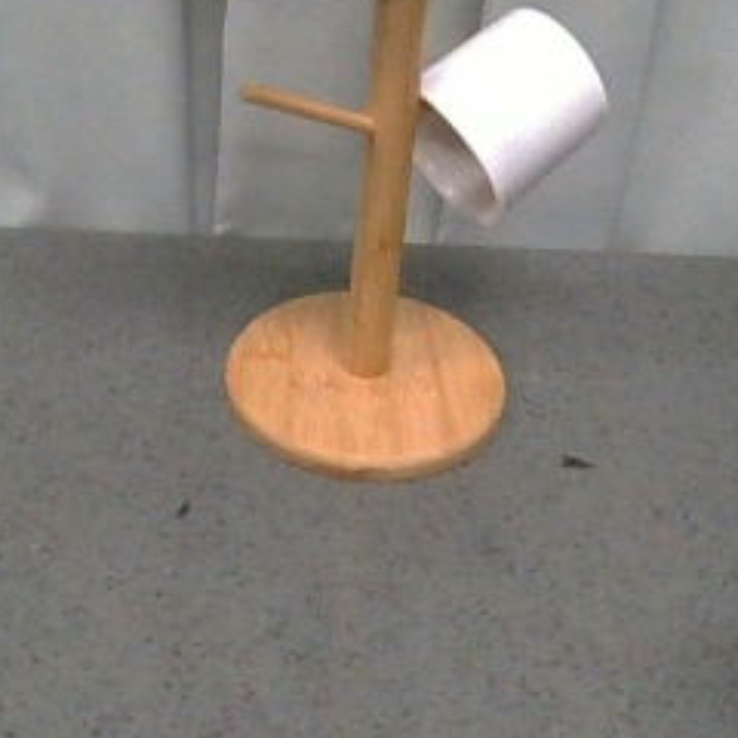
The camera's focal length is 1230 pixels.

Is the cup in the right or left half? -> right
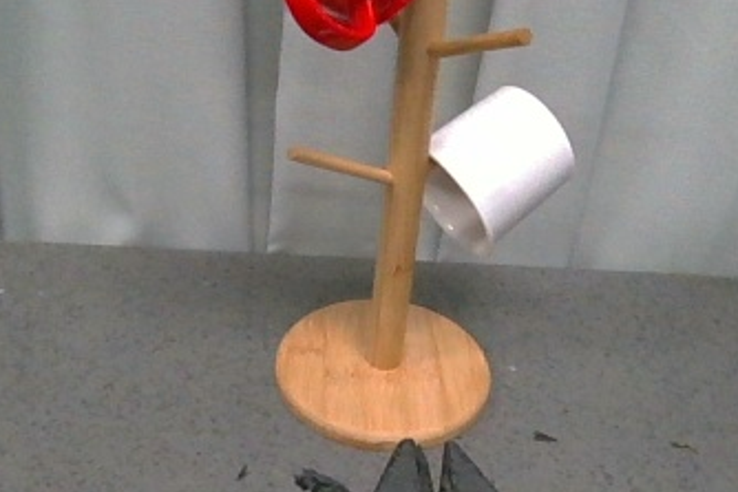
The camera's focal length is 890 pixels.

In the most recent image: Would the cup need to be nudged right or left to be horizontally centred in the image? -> left
